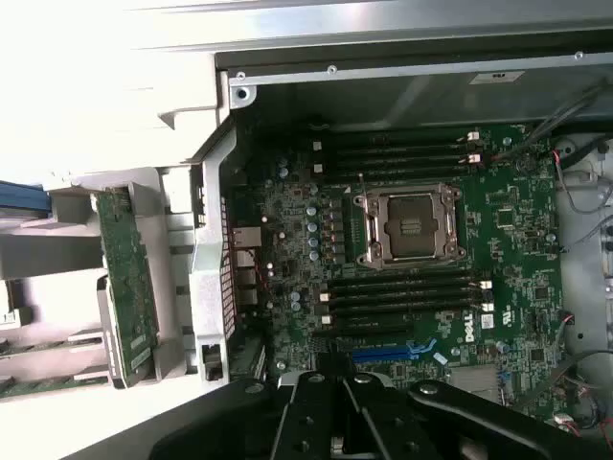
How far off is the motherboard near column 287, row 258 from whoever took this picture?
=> 35.3 cm
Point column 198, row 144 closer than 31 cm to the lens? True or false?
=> True
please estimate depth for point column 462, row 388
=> 34.9 cm
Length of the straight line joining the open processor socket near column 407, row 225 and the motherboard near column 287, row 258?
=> 11.6 cm
